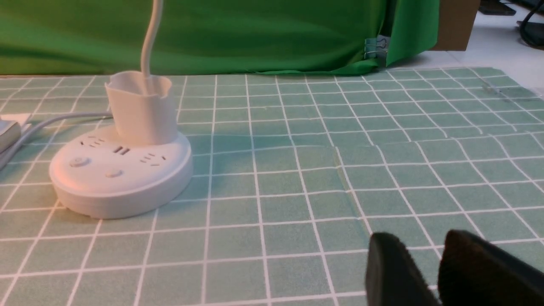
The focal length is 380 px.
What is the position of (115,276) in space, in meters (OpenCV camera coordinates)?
(-0.121, 0.092, 0.300)

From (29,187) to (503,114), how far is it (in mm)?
585

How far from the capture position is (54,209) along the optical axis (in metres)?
0.36

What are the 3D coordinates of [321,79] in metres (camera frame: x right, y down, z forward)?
(0.080, -0.126, 0.622)

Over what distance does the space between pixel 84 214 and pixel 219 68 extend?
1.138 ft

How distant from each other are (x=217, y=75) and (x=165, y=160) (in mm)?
284

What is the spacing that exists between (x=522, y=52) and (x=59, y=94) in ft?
2.67

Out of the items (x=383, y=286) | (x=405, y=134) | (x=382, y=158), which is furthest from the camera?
(x=405, y=134)

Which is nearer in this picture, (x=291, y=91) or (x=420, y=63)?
(x=291, y=91)

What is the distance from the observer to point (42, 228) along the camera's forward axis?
1.121 feet

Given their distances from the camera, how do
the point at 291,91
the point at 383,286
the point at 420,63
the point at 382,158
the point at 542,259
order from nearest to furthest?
the point at 383,286 < the point at 542,259 < the point at 382,158 < the point at 291,91 < the point at 420,63

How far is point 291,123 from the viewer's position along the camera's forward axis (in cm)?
50.1

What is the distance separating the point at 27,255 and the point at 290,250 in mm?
215

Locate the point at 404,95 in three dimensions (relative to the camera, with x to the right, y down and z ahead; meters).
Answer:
(0.200, -0.093, 0.579)

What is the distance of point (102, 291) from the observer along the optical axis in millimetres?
289

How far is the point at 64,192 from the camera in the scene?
34.6 cm

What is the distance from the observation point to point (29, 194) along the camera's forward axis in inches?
14.91

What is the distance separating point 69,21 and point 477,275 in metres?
0.65

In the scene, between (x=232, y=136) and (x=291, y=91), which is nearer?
(x=232, y=136)

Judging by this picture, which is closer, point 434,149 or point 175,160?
point 175,160

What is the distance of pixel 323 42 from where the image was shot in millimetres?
624

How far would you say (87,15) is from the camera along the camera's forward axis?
1.929 feet

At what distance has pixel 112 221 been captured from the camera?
1.148ft
